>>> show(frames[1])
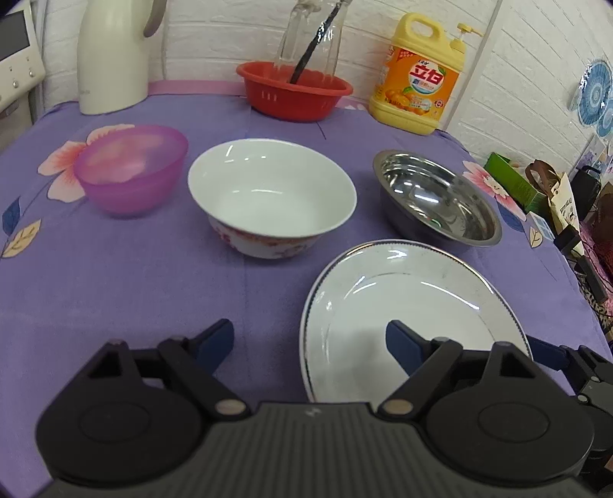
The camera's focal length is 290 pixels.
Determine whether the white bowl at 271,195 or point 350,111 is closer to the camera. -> the white bowl at 271,195
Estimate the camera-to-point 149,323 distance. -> about 5.8 in
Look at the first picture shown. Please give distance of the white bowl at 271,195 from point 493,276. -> about 9.3 in
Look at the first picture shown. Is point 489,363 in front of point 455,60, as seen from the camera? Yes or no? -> yes
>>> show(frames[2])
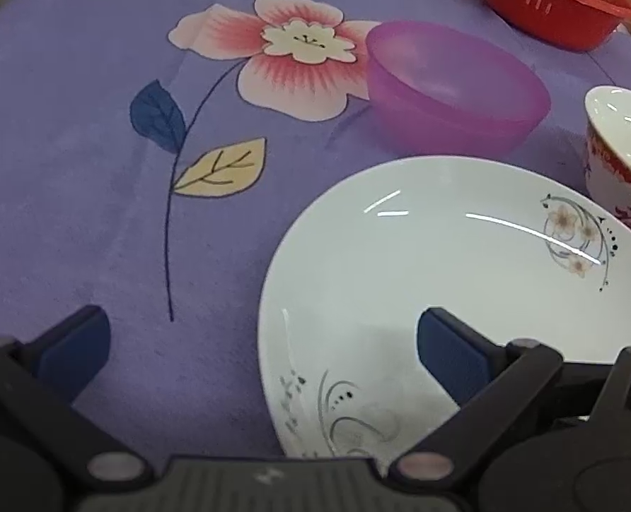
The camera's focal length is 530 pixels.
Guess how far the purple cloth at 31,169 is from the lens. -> about 8.0 in
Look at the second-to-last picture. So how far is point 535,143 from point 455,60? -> about 23.3 in
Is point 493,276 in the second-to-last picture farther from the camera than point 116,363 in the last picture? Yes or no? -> yes
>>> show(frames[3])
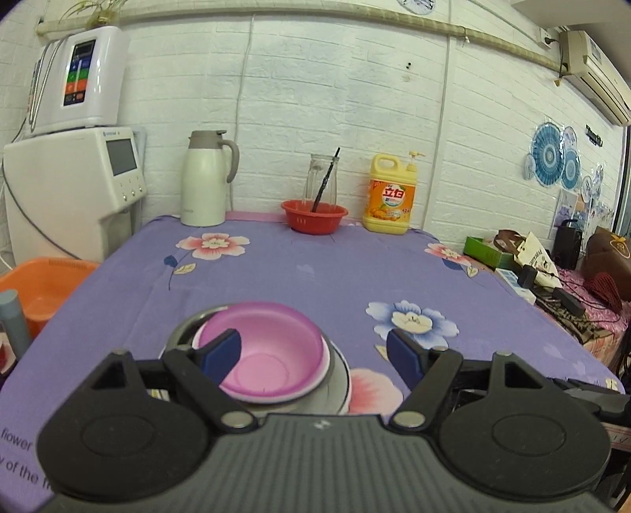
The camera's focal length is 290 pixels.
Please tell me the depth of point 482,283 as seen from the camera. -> about 23.3 in
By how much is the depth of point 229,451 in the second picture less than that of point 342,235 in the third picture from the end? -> 3.7 in
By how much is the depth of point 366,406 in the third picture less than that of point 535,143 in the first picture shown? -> 17.7 in
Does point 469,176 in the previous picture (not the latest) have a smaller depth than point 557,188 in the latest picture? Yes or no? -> yes
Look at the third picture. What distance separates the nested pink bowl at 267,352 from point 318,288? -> about 9.6 in
